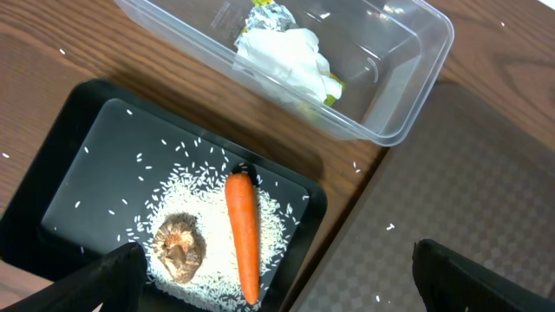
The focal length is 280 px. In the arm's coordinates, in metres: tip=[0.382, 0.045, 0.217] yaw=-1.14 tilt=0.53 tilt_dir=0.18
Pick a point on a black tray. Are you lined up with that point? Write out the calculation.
Black tray: pixel (70, 172)
Spot straight below the gripper: (250, 199)
Gap right in the picture ≈ -0.189 m
Gap up in the picture ≈ 0.025 m
Picture right, in the arm's axes = (cos(yaw), sin(yaw)) = (cos(-1.14), sin(-1.14)) = (0.418, -0.909)
Picture up, in the arm's axes = (-sin(yaw), cos(yaw)) = (0.909, 0.418)
Move = gap right × picture right + gap up × picture up = -0.189 × (0.418, -0.909) + 0.025 × (0.909, 0.418) = (-0.056, 0.182) m
Target = tip + move = (0.382, 0.045) + (-0.056, 0.182) = (0.326, 0.227) m
Distance to move = √((-0.056)² + 0.182²) = 0.190 m
Lined up (within 0.02 m)? 0.190 ≥ 0.02, so no
